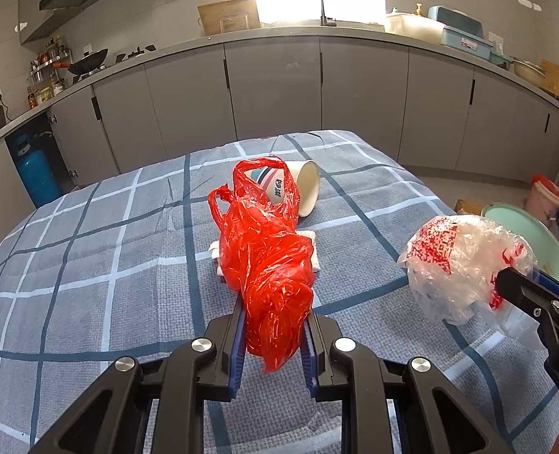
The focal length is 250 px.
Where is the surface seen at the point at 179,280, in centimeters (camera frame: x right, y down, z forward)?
(-10.3, 5.5, 24.3)

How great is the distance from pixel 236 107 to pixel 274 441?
1249mm

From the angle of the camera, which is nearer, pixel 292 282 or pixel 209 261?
pixel 292 282

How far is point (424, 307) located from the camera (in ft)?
0.52

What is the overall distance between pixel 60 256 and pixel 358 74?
4.044 feet

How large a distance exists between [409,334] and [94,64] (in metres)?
1.97

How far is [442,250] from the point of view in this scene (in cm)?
13.1

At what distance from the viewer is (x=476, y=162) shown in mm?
1169

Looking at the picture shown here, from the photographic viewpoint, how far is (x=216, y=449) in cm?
12.0

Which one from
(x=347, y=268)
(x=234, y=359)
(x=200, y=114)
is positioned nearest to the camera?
(x=234, y=359)

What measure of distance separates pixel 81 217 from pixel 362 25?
5.816ft

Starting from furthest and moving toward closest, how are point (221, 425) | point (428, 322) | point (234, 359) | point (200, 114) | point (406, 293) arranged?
point (200, 114)
point (406, 293)
point (428, 322)
point (221, 425)
point (234, 359)

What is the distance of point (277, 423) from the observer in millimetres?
137

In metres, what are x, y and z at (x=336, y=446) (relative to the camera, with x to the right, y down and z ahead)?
(0.040, 0.143, 0.117)

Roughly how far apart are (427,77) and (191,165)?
118.3 cm

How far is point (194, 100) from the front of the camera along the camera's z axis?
109.5cm

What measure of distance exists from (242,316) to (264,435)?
0.11 meters

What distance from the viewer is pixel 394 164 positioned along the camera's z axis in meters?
0.42

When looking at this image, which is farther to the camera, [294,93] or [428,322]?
[294,93]

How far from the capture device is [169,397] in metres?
0.05

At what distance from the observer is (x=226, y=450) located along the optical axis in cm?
11.9

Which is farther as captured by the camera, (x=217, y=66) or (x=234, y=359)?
(x=217, y=66)

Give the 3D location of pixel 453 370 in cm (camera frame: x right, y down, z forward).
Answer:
(14.2, 11.4, 14.5)
